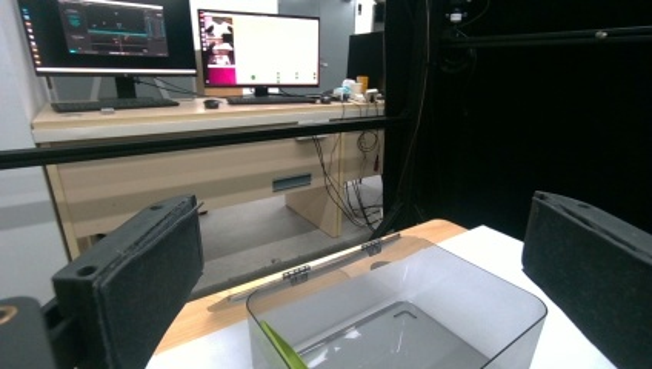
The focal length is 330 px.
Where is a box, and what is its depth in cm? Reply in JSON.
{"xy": [426, 312], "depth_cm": 42.3}
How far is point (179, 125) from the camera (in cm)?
121.0
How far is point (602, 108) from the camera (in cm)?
104.8
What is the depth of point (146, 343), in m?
0.067
